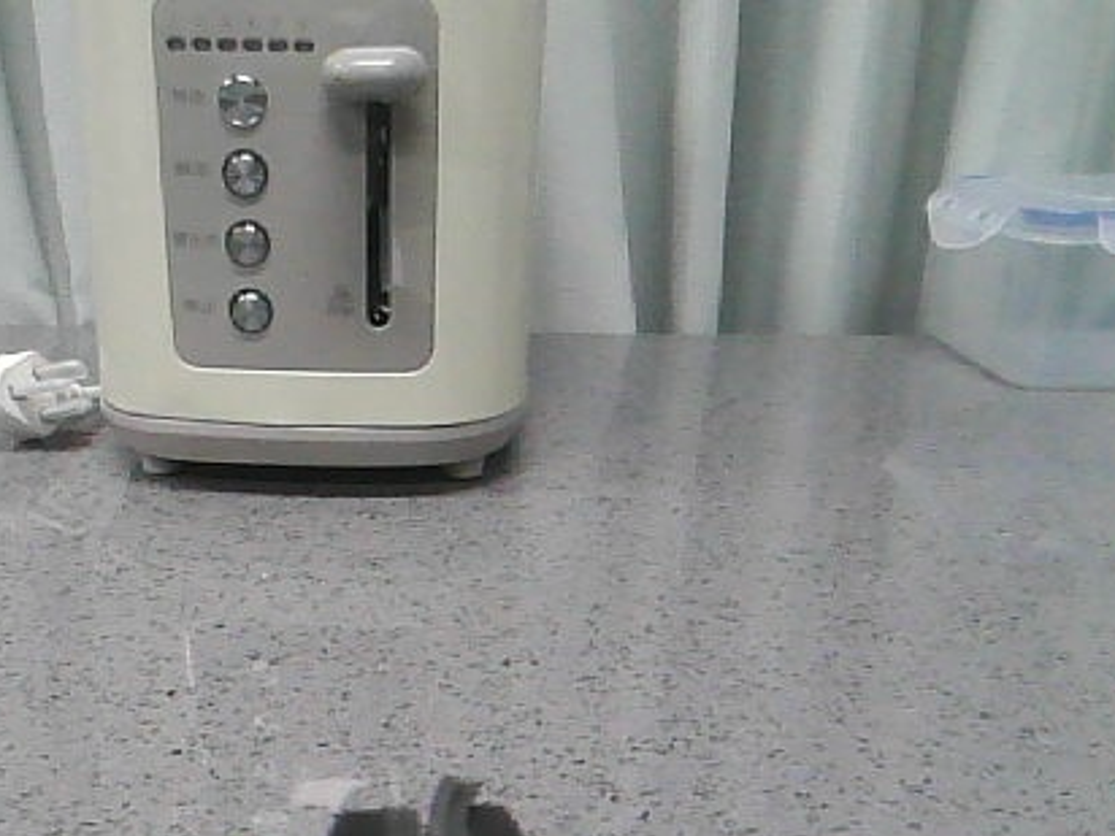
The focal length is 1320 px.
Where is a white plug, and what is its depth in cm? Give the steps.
Pixel: (28, 393)
Opposite edges: (32, 353), (32, 436)
Span in the image = 436 − 353 = 83 px
Real span ≈ 3.1 cm
Depth = focal length × real span / span in the image = 1320 × 3.1 / 83 = 49.3 cm
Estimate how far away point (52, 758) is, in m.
0.294
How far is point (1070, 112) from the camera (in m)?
0.659
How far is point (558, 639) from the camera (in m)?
0.351
